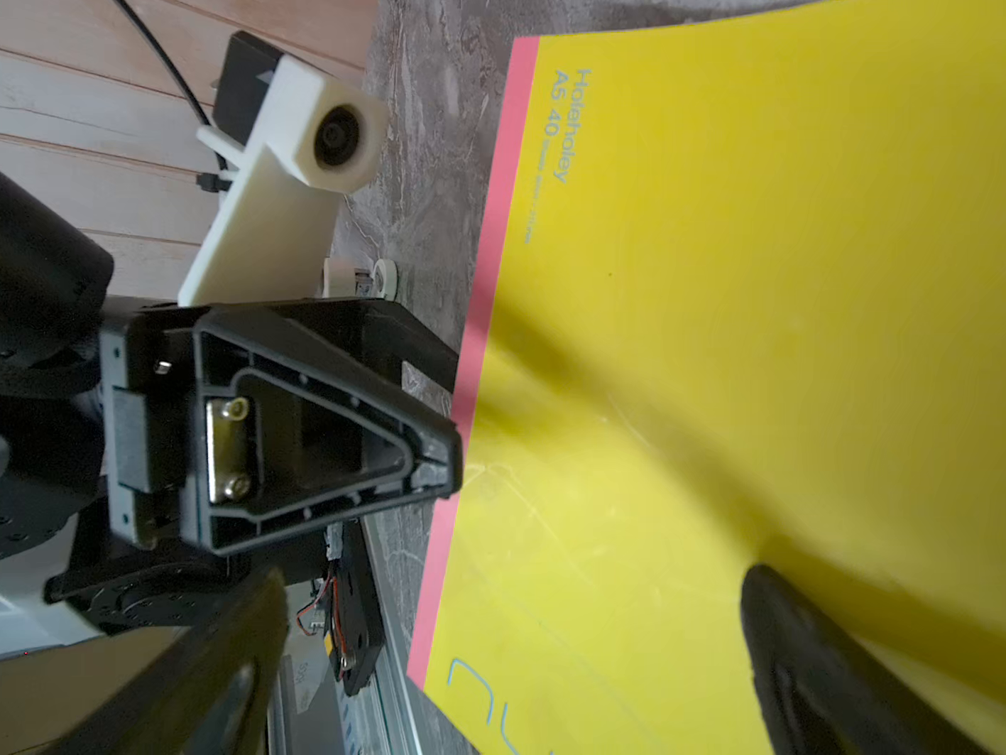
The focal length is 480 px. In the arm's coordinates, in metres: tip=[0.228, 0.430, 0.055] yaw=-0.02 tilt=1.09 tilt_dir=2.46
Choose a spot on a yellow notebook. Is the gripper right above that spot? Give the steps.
Yellow notebook: pixel (848, 339)
Going straight down, the gripper lands at: (650, 557)
Offset right in the picture ≈ 0.044 m
Offset up in the picture ≈ 0.047 m
Picture right, in the arm's axes = (cos(yaw), sin(yaw)) = (cos(-0.02), sin(-0.02)) = (1.000, -0.020)
Picture up, in the arm's axes = (-sin(yaw), cos(yaw)) = (0.020, 1.000)
Move = offset right × picture right + offset up × picture up = 0.044 × (1.000, -0.020) + 0.047 × (0.020, 1.000) = (0.045, 0.046) m
Goal = tip + move = (0.228, 0.430) + (0.045, 0.046) = (0.273, 0.476) m
Distance to move = √(0.045² + 0.046²) = 0.064 m
Lined up (within 0.02 m)? 0.064 ≥ 0.02, so no
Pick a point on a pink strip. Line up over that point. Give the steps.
Pink strip: pixel (526, 46)
Going straight down, the gripper lands at: (650, 557)
Offset right in the picture ≈ -0.031 m
Offset up in the picture ≈ 0.134 m
Picture right, in the arm's axes = (cos(yaw), sin(yaw)) = (cos(-0.02), sin(-0.02)) = (1.000, -0.020)
Picture up, in the arm's axes = (-sin(yaw), cos(yaw)) = (0.020, 1.000)
Move = offset right × picture right + offset up × picture up = -0.031 × (1.000, -0.020) + 0.134 × (0.020, 1.000) = (-0.028, 0.135) m
Goal = tip + move = (0.228, 0.430) + (-0.028, 0.135) = (0.200, 0.565) m
Distance to move = √((-0.028)² + 0.135²) = 0.138 m
Already lined up (within 0.02 m)? 0.138 ≥ 0.02, so no
